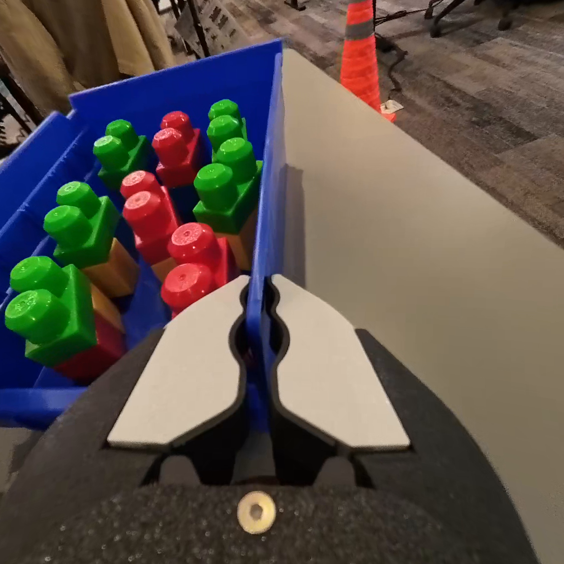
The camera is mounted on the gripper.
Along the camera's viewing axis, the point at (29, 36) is 106.3 cm out.
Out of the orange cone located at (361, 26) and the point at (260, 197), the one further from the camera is the orange cone located at (361, 26).
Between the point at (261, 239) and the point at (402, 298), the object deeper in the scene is the point at (402, 298).
